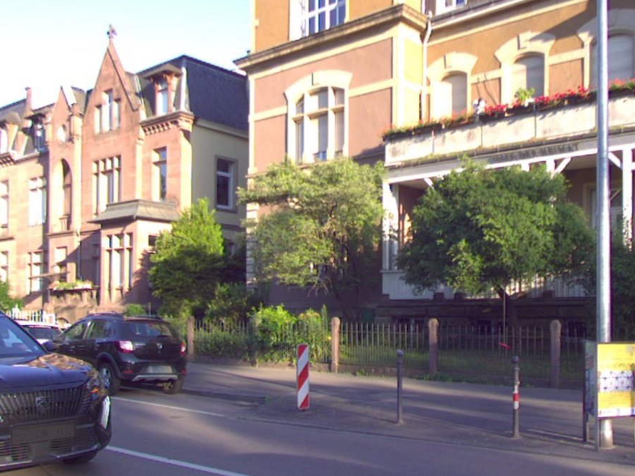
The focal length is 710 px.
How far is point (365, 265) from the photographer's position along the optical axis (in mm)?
22346

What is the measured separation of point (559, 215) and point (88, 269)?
2656 centimetres

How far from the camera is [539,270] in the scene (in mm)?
15279

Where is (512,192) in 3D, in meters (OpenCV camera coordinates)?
(4.38, -0.98, 15.94)

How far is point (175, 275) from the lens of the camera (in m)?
27.5

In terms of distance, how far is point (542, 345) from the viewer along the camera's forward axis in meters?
17.9

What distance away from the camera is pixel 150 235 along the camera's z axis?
3105 centimetres

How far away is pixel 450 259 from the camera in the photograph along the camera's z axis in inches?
619

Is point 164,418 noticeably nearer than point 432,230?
Yes

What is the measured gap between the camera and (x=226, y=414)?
37.8 feet

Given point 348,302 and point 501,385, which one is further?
point 348,302

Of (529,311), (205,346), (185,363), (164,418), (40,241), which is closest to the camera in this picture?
(164,418)

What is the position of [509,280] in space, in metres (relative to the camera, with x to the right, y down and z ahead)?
(4.34, 0.94, 15.93)

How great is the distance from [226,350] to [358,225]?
514cm

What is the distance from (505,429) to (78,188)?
103 feet

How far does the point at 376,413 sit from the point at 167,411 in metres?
3.43

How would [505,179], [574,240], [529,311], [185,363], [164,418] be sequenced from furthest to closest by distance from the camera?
[529,311] > [505,179] > [574,240] > [185,363] > [164,418]

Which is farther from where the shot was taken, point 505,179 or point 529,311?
point 529,311

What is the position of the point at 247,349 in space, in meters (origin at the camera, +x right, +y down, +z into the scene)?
(-1.97, 3.10, 20.09)

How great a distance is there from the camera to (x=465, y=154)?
17.2 metres

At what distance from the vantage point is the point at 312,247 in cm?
2169

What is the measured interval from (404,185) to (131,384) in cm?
1154

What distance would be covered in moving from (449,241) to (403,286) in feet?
19.0
